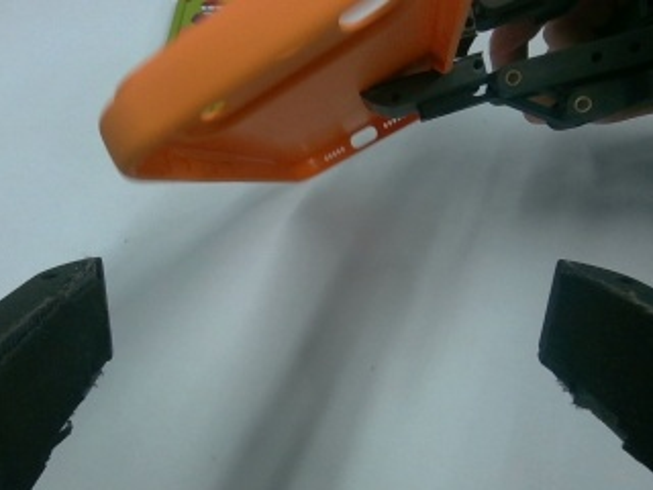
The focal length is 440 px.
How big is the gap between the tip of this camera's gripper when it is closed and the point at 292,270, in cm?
9.5

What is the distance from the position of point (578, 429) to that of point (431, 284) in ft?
0.271

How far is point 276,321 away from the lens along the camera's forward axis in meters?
0.193

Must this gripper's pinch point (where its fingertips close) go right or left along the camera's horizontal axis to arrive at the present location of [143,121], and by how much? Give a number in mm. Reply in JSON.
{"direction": "left", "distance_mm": 40}

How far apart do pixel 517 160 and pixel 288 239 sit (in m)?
0.153

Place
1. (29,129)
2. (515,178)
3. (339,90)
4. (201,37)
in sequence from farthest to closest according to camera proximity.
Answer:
(515,178) > (29,129) > (339,90) > (201,37)

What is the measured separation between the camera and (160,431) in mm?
160

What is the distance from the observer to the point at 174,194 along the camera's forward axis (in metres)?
0.219

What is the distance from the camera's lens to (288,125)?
14.7 centimetres

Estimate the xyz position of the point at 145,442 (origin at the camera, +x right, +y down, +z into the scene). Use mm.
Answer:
(-67, 73, 157)

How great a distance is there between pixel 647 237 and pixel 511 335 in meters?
0.114

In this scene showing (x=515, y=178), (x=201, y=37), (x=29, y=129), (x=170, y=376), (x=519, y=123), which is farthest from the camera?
(x=519, y=123)

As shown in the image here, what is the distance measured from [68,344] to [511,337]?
190 mm

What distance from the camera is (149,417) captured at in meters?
0.162

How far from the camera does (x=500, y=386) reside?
0.642 feet

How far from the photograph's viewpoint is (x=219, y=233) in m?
0.212

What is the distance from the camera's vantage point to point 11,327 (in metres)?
0.058

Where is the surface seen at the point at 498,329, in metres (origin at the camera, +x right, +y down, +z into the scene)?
(0.078, 0.039, 0.211)

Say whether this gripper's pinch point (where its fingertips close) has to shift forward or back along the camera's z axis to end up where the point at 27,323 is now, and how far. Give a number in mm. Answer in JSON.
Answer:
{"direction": "back", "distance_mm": 54}

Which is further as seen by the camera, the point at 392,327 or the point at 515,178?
the point at 515,178

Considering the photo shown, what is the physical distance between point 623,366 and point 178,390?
0.146 m

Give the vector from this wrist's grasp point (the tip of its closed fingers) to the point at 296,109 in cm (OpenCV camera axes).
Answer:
(-0.8, -5.0, 2.3)

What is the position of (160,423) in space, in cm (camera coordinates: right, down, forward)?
(-6.3, 6.7, 16.1)

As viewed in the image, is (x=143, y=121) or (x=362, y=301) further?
(x=362, y=301)

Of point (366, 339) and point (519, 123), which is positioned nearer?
point (366, 339)

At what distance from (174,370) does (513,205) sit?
0.648 feet

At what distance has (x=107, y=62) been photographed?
0.870 feet
